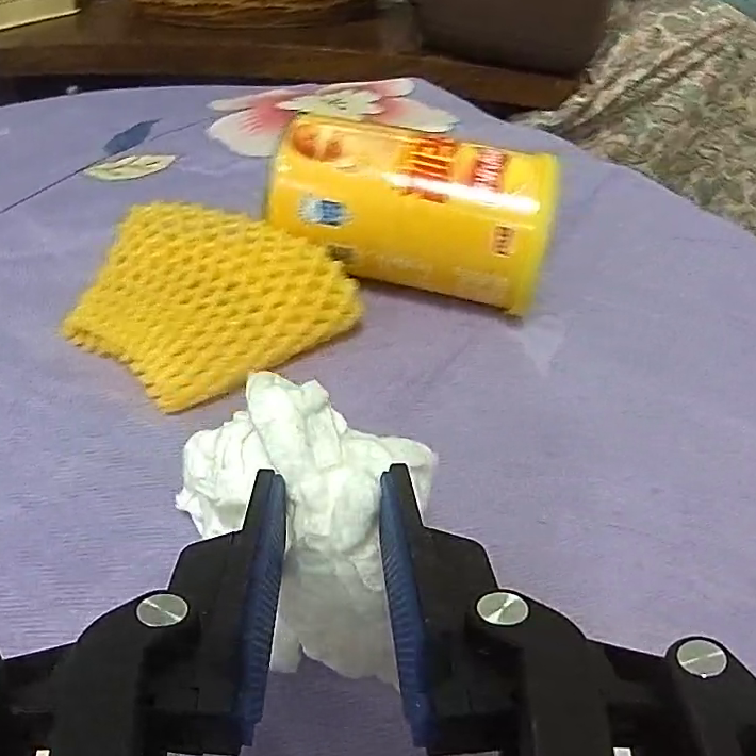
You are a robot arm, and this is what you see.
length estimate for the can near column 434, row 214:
4.3 in
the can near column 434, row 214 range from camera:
9.4 in
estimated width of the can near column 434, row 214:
2.3 in
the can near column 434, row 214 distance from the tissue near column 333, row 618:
6.3 in
